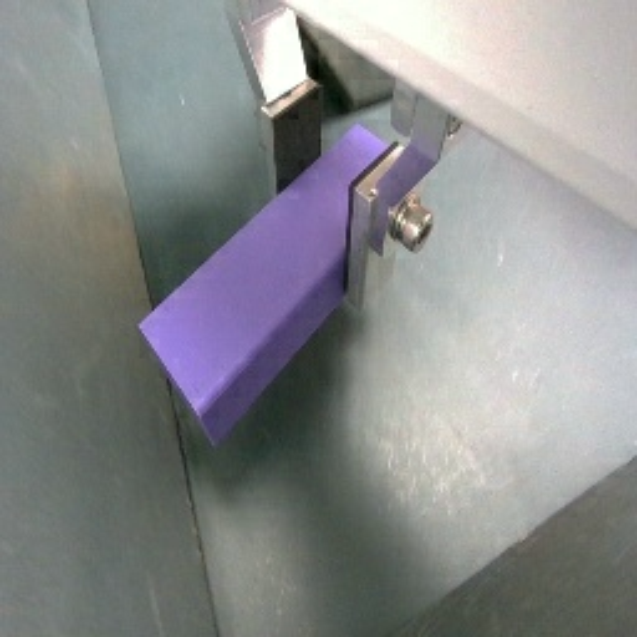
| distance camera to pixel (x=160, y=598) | 116 mm. |
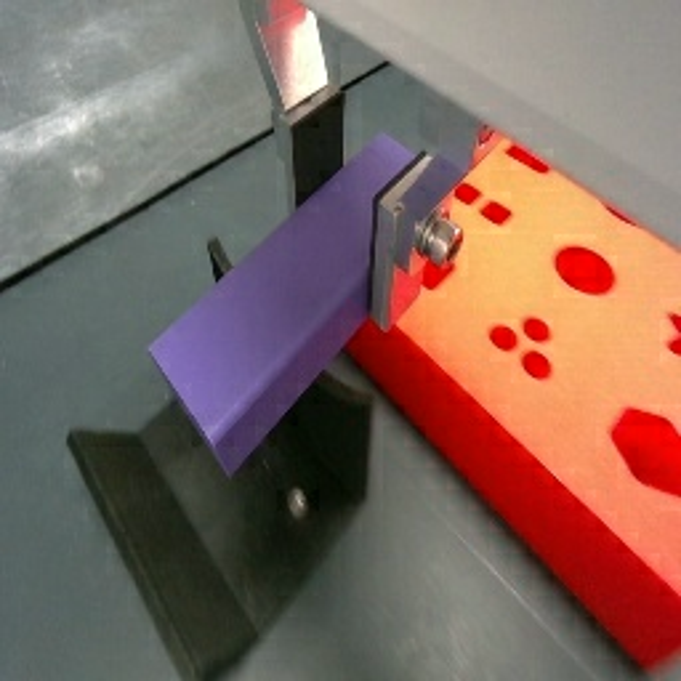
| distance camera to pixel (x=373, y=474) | 242 mm. |
